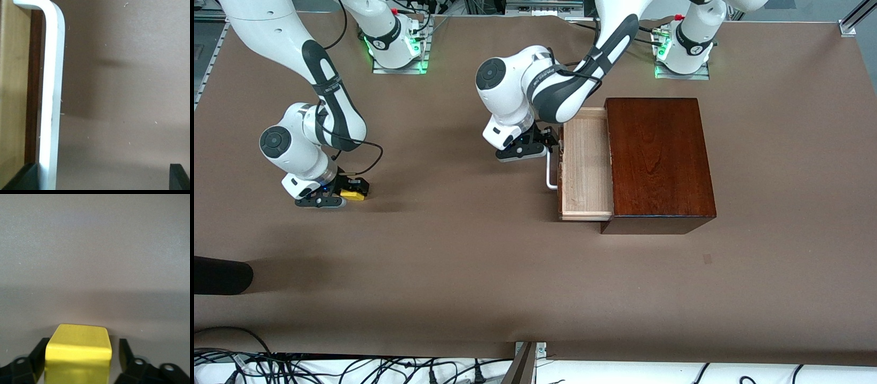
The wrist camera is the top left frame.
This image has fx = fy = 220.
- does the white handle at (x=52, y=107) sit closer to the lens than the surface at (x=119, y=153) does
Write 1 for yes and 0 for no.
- 1
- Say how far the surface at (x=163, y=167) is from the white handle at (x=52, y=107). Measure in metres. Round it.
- 0.19 metres
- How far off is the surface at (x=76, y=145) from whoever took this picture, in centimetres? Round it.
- 31 centimetres
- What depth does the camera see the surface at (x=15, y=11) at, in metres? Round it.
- 0.15 metres
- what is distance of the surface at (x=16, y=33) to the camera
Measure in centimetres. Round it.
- 15 centimetres
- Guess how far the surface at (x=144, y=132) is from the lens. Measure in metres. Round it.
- 0.28 metres
